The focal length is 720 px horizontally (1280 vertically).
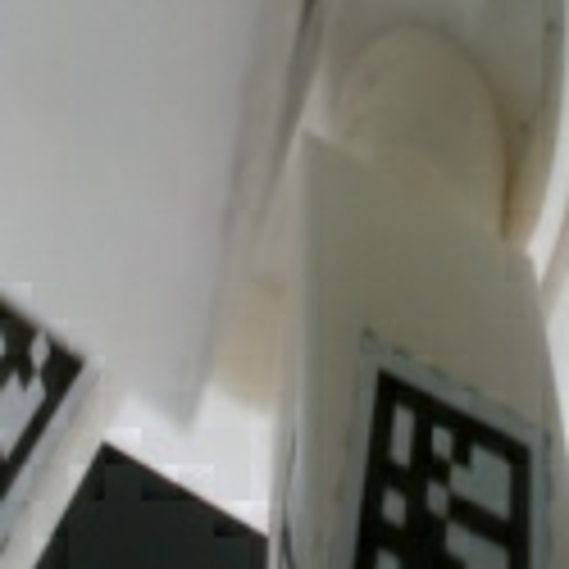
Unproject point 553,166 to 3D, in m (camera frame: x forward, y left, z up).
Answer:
(0.104, -0.040, 0.010)

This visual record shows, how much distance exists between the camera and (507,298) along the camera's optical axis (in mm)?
100

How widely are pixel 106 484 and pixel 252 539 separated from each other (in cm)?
4.8

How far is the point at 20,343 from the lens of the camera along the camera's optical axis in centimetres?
10.6

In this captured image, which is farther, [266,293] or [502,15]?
[266,293]

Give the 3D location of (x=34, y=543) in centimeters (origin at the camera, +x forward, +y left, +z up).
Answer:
(11.1, 3.7, -2.2)

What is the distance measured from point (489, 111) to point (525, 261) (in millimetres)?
26

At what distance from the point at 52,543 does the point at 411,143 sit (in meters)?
0.186

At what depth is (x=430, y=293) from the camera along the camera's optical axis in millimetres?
98

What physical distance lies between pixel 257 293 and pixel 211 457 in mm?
22

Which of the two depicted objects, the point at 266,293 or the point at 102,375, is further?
the point at 266,293

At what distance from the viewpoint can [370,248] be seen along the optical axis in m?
0.100

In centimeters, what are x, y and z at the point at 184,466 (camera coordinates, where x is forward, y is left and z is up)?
(16.2, 2.2, -2.3)

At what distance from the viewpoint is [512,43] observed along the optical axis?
0.121 m

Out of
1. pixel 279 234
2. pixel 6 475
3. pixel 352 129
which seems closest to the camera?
pixel 6 475

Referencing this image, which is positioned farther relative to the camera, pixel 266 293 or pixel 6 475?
pixel 266 293

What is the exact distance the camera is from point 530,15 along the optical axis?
0.118 m

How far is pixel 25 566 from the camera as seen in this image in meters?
0.110

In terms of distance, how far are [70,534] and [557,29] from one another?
194 millimetres

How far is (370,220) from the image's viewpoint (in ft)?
0.336

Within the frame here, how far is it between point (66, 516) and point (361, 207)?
17.6 cm

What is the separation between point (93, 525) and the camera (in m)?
0.246

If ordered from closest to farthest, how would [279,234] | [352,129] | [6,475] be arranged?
[6,475] → [352,129] → [279,234]
